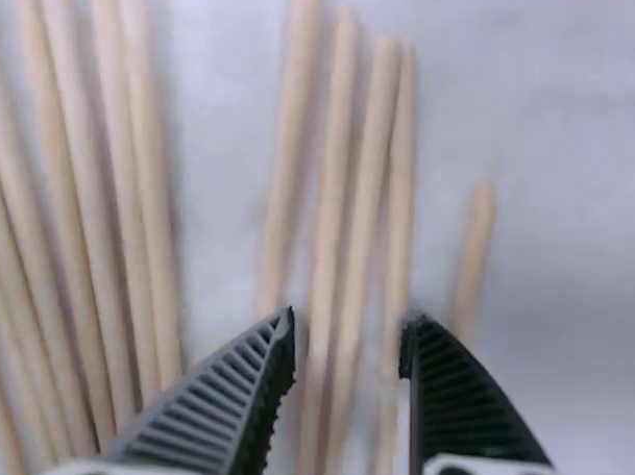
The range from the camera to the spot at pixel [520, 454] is 78 mm.
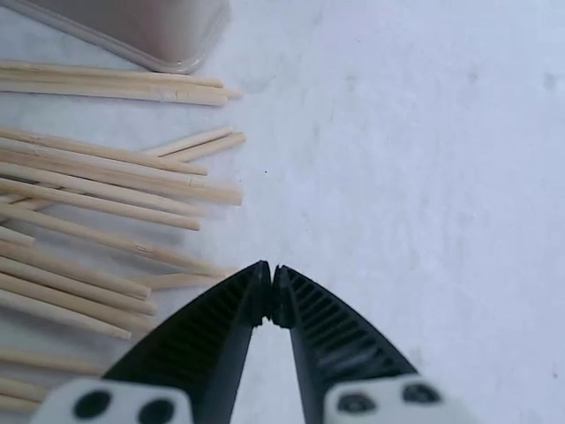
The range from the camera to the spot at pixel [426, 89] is 262 mm.
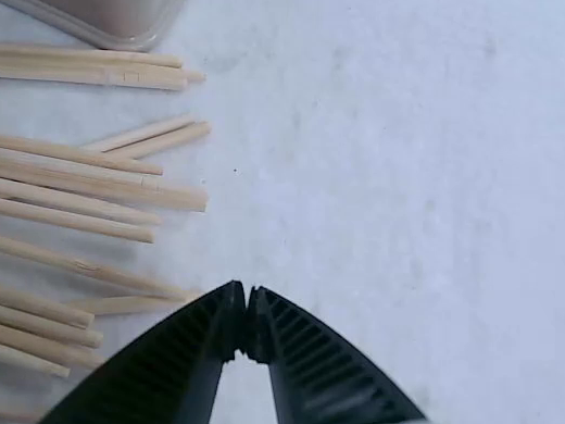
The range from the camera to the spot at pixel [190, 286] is 186 mm.
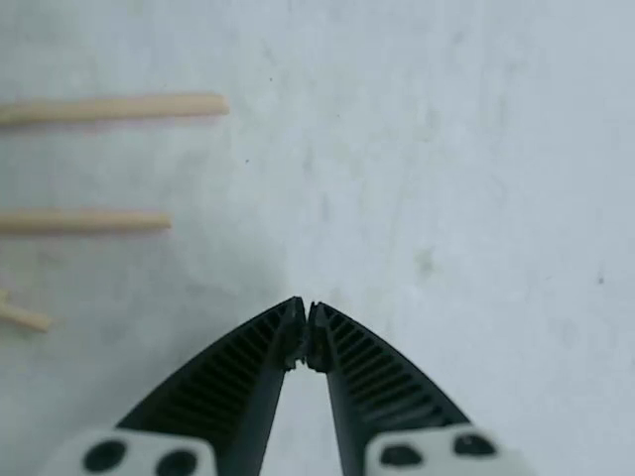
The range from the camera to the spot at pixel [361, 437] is 82 mm.
